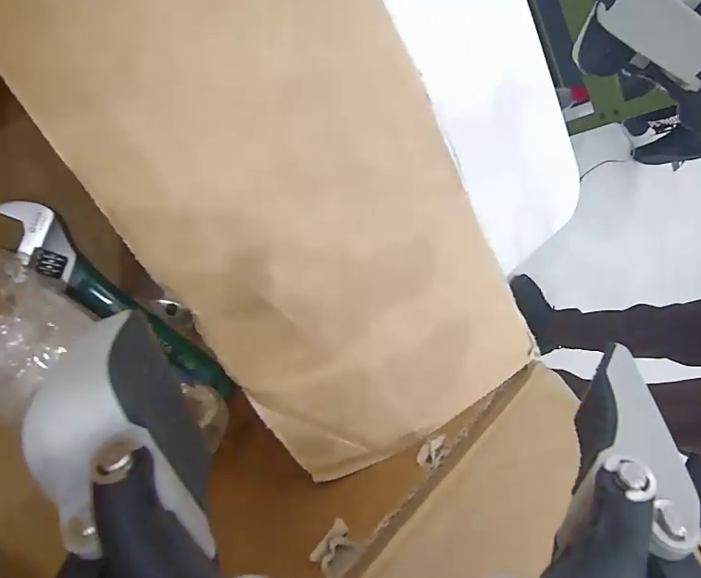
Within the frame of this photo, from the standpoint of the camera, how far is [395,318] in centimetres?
18.8

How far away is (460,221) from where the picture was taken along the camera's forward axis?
0.186 m

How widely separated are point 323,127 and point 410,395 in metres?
0.115

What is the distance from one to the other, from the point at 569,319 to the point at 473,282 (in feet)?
3.794

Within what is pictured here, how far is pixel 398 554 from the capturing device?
0.149m

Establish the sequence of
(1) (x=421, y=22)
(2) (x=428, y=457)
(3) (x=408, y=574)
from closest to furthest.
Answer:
(3) (x=408, y=574) → (2) (x=428, y=457) → (1) (x=421, y=22)

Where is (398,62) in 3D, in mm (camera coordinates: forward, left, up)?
(171, -18, 85)

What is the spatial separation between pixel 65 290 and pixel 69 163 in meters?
0.098

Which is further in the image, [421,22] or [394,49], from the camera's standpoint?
[421,22]

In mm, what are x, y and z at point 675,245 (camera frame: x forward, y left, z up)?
(1778, -1380, 190)

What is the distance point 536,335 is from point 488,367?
3.965 ft

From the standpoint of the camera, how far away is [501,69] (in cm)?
41.4

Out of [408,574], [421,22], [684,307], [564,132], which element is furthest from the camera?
[684,307]

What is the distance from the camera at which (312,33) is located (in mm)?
162

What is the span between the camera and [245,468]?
0.241m

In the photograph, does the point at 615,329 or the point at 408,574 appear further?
the point at 615,329

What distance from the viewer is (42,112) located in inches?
6.05

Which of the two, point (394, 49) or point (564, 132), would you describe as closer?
point (394, 49)

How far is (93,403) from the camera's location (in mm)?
83

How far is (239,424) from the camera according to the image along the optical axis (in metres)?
0.274

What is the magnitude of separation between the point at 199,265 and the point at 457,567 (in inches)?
5.86

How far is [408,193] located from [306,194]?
0.134 ft

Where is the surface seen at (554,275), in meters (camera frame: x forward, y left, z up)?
(1.385, -0.654, 0.045)
